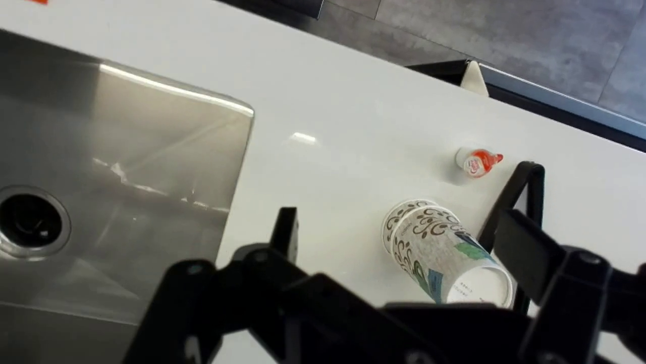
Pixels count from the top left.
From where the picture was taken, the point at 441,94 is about 41.3 cm away.
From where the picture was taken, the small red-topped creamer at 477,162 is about 40.9 cm away.
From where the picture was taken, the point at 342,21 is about 118.4 cm away.
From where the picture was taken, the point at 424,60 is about 124.8 cm away.
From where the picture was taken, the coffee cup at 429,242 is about 35.9 cm away.
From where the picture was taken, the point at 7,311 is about 57.3 cm away.
